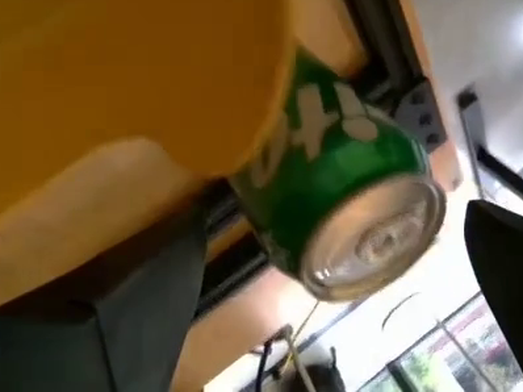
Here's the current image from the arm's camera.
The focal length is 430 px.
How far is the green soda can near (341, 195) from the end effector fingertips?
15mm
